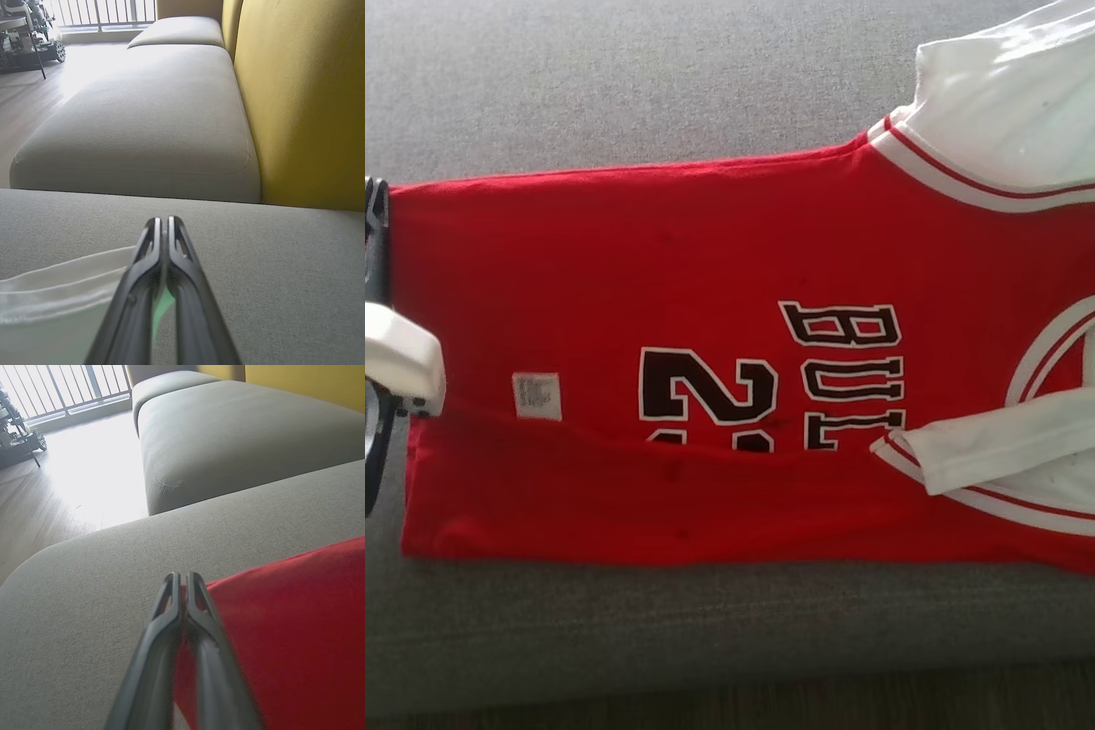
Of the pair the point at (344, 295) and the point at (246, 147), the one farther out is the point at (246, 147).
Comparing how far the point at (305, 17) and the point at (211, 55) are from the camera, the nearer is the point at (305, 17).
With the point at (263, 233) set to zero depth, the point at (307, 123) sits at 7 centimetres.
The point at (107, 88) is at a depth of 78 centimetres.
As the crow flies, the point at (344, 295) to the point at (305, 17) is 39 centimetres.
